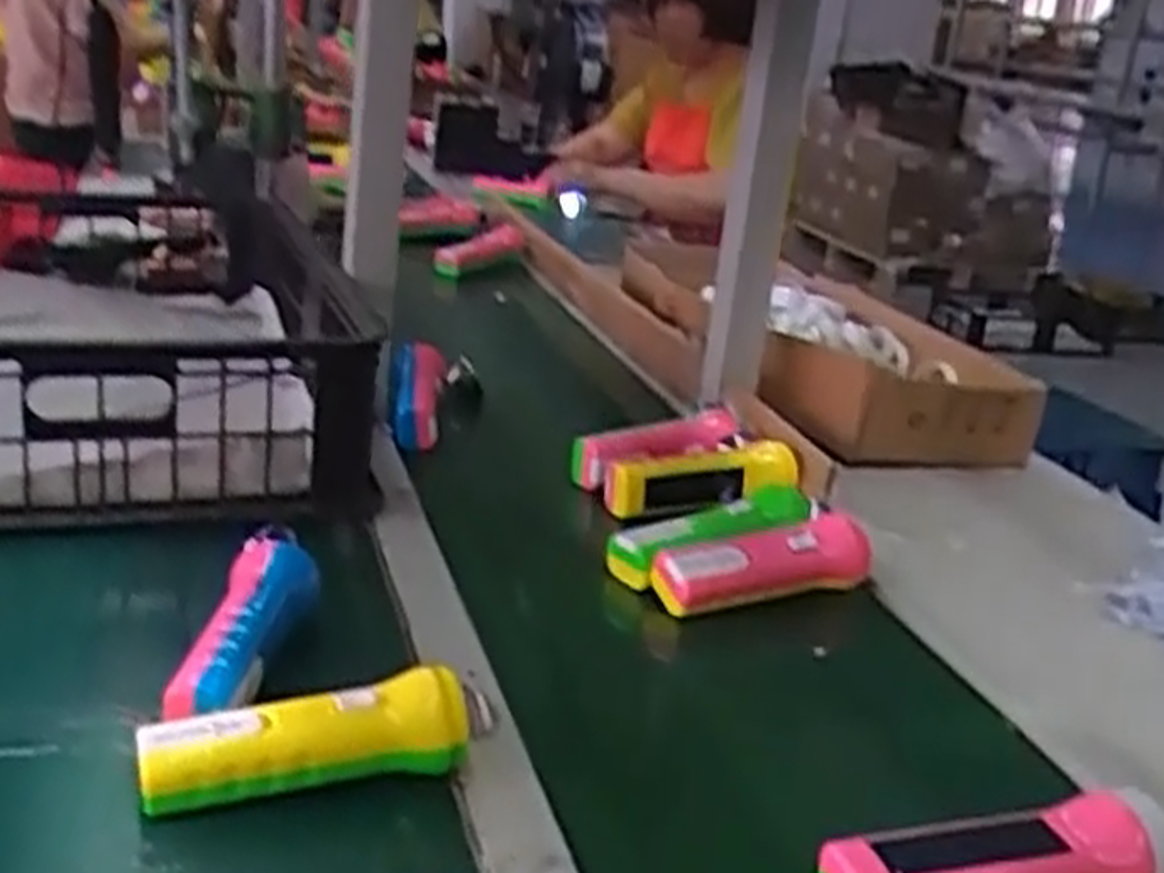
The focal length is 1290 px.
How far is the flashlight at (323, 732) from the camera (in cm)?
63.7
